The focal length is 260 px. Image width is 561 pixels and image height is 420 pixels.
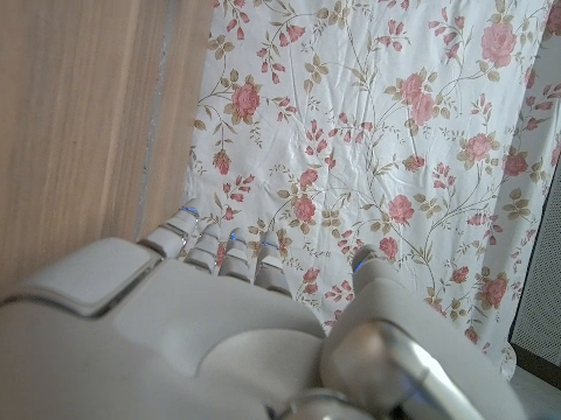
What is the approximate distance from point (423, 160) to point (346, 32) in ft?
1.01

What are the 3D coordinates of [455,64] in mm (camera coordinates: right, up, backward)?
(371, 288, -620)

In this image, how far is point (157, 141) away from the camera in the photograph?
0.892 feet

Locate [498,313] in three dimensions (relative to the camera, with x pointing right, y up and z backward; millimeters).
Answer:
(537, -241, -710)

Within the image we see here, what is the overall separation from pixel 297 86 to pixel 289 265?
0.35 m

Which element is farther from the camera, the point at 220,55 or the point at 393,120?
the point at 393,120

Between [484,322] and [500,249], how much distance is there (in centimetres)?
17.5

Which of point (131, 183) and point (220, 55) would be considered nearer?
point (131, 183)

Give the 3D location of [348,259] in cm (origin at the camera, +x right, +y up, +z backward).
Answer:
(15.3, -10.7, -61.9)

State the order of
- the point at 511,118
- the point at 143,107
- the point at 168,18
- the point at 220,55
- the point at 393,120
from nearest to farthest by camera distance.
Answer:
the point at 143,107 < the point at 168,18 < the point at 220,55 < the point at 393,120 < the point at 511,118

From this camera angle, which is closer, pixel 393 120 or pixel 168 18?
pixel 168 18

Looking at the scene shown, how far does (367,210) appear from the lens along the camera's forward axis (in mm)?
617

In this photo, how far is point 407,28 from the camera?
591 millimetres

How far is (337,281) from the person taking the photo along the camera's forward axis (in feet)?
2.03

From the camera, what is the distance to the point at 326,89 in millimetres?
568

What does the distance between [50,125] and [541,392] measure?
1.63 m

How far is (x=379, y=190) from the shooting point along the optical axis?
0.62 m

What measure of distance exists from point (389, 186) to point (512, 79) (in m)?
0.34

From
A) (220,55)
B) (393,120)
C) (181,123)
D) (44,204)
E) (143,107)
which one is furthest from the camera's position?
(393,120)

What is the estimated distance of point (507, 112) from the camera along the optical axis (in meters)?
0.67

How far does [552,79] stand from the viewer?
26.42 inches

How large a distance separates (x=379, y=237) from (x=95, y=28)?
2.016 ft

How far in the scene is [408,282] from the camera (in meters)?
0.66
